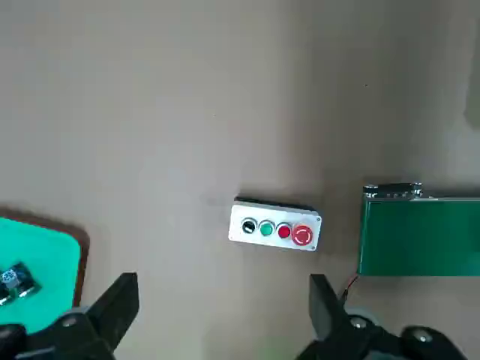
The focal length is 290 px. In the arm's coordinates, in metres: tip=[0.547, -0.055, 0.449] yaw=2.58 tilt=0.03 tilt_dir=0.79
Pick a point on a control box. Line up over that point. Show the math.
Control box: pixel (262, 223)
Going straight down, the gripper lands at: (242, 174)
Gap right in the picture ≈ 0.039 m
Gap up in the picture ≈ -0.083 m
Picture right, in the arm's axes = (cos(yaw), sin(yaw)) = (cos(2.58), sin(2.58)) = (-0.846, 0.533)
Picture up, in the arm's axes = (-sin(yaw), cos(yaw)) = (-0.533, -0.846)
Move = gap right × picture right + gap up × picture up = 0.039 × (-0.846, 0.533) + (-0.083) × (-0.533, -0.846) = (0.011, 0.091) m
Goal = tip + move = (0.547, -0.055) + (0.011, 0.091) = (0.558, 0.036) m
Length of the move = √(0.011² + 0.091²) = 0.092 m
Already lined up (within 0.02 m)? 0.092 ≥ 0.02, so no
